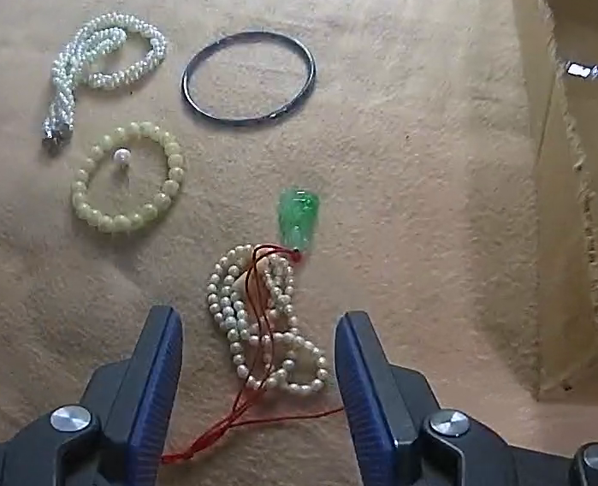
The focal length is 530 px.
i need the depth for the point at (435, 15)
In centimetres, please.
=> 27 cm.
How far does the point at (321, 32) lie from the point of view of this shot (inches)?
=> 11 in.
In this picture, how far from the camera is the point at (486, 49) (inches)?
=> 10 in.
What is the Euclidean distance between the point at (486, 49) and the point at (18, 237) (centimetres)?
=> 26 cm.
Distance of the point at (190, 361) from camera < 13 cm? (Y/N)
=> N.
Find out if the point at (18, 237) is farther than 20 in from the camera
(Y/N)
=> N.
